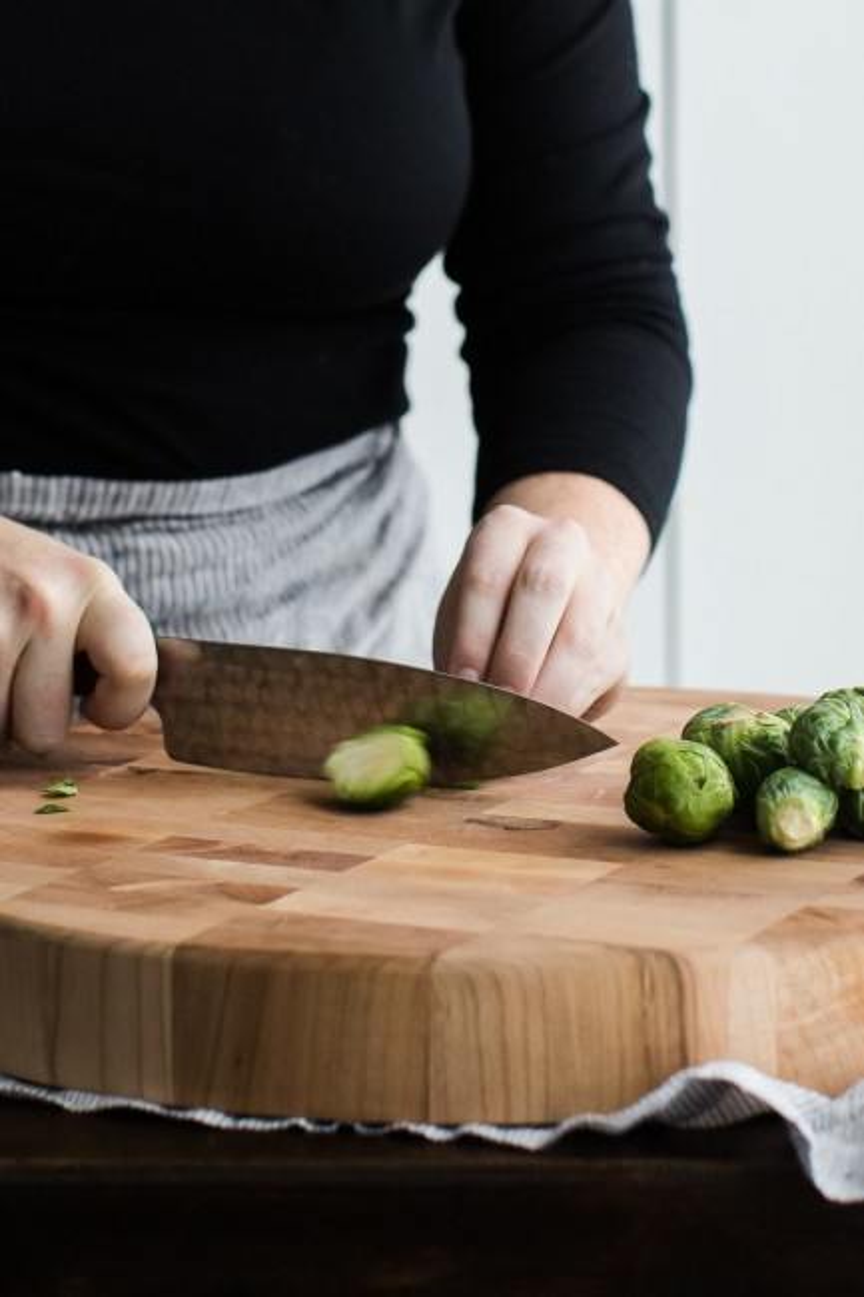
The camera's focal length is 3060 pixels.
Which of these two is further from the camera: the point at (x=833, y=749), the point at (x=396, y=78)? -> The point at (x=396, y=78).
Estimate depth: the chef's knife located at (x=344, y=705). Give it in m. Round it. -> 1.4 metres.
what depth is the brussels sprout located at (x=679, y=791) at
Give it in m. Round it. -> 1.3 metres.
